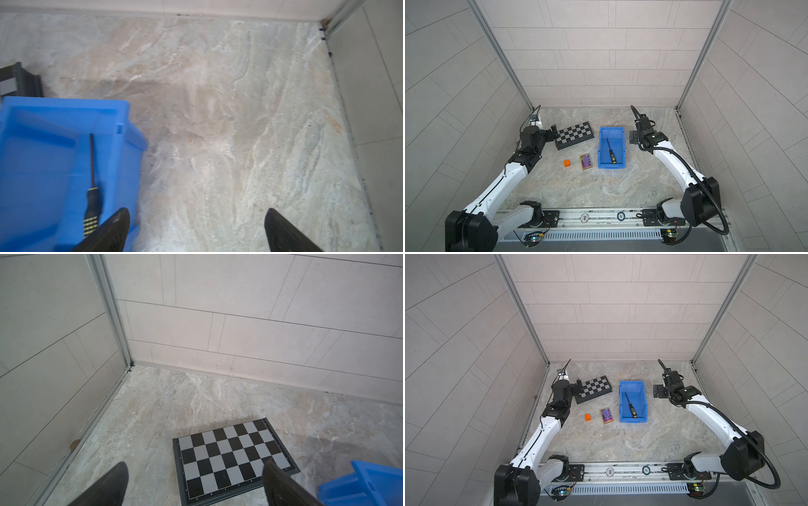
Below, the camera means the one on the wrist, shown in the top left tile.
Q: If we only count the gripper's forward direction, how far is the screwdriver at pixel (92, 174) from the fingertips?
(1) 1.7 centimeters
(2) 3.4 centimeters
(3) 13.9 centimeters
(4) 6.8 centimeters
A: (3)
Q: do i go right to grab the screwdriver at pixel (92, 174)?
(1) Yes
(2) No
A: (2)
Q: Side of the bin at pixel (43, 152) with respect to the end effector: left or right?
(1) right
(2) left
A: (2)
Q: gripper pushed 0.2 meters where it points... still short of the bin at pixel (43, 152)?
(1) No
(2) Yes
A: (1)
